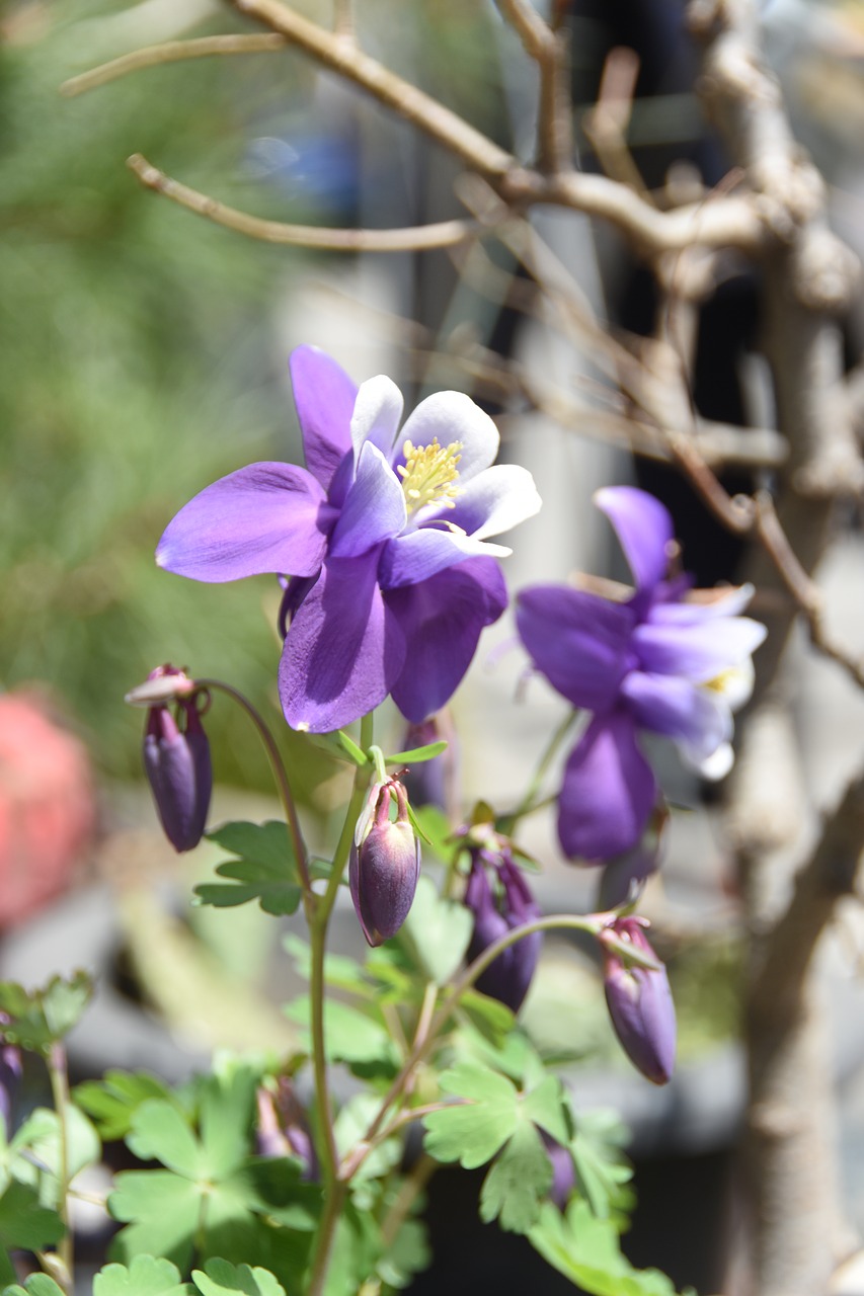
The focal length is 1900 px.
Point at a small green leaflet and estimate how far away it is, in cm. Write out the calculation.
Location: (472, 1116)
Opposite edges: (449, 1160), (495, 1072)
Size in the image = sqrt((495 - 449)^2 + (1160 - 1072)^2) = 99 px
Physical size ≈ 1.4 cm
Depth = focal length * physical size / size in the image = 1900 * 1.4 / 99 = 26.9 cm
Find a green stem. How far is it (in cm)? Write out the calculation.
Location: (61, 1155)
Opposite edges: (56, 1041), (69, 1290)
Size in the image = sqrt((69 - 56)^2 + (1290 - 1041)^2) = 249 px
Physical size ≈ 3.8 cm
Depth = focal length * physical size / size in the image = 1900 * 3.8 / 249 = 29.0 cm
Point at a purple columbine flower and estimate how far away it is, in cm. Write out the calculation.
Location: (366, 543)
Opposite edges: (337, 727), (384, 378)
Size in the image = sqrt((384 - 337)^2 + (727 - 378)^2) = 352 px
Physical size ≈ 4.8 cm
Depth = focal length * physical size / size in the image = 1900 * 4.8 / 352 = 25.9 cm
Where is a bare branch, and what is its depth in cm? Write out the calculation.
Location: (300, 234)
Opposite edges: (126, 163), (474, 236)
Size in the image = sqrt((474 - 126)^2 + (236 - 163)^2) = 356 px
Physical size ≈ 6.4 cm
Depth = focal length * physical size / size in the image = 1900 * 6.4 / 356 = 34.2 cm
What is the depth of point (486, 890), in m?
0.285
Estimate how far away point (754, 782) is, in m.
0.399
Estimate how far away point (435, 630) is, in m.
0.260
